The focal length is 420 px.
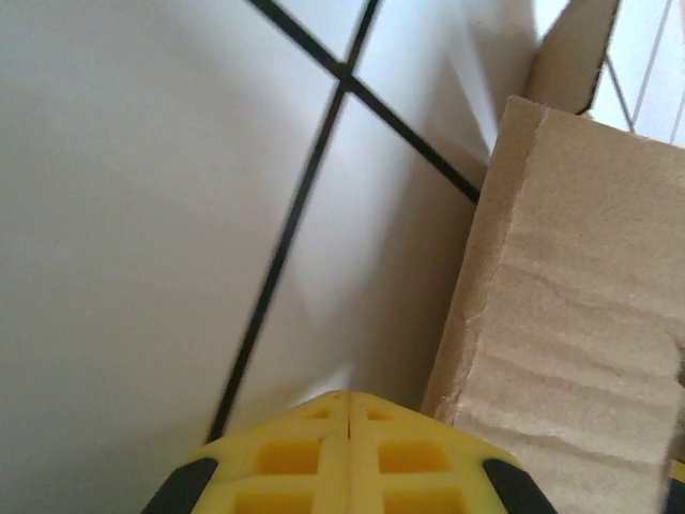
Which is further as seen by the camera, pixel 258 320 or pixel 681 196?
pixel 681 196

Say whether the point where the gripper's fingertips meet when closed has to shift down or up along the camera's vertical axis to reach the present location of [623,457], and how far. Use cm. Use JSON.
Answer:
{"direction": "down", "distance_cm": 2.0}

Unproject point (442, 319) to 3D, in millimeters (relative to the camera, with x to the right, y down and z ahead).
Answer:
(33, 19, 136)

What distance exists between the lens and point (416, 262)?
0.121 m

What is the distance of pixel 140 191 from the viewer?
67mm

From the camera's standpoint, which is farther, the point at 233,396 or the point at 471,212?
the point at 471,212

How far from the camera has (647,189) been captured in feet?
0.351

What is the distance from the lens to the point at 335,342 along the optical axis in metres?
0.104

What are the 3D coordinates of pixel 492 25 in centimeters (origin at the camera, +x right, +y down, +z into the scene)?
(4.6, -7.0, 12.6)

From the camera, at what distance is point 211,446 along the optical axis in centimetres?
6.8

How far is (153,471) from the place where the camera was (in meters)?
0.077

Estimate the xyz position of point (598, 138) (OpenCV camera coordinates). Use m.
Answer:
(0.065, -0.030, 0.106)

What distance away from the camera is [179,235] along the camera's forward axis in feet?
0.238

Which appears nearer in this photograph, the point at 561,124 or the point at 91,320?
the point at 91,320

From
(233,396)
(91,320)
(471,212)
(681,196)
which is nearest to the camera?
(91,320)

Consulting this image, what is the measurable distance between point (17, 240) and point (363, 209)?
6.8 cm

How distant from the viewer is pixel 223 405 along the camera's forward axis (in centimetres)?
8.5

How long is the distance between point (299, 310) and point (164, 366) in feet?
0.099

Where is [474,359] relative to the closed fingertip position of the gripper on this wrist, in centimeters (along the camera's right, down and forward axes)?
(3.3, -0.8, 1.6)

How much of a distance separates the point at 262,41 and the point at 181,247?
4.0cm

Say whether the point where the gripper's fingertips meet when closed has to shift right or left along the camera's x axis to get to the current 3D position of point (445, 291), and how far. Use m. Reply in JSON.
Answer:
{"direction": "right", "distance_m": 0.032}

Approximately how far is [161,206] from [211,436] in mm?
47

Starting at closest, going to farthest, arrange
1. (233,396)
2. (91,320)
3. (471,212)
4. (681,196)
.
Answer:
(91,320) < (233,396) < (681,196) < (471,212)

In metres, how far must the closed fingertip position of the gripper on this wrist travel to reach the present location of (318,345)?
0.017

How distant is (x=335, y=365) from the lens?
0.105 m

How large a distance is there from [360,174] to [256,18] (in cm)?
3.9

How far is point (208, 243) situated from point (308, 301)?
0.028 metres
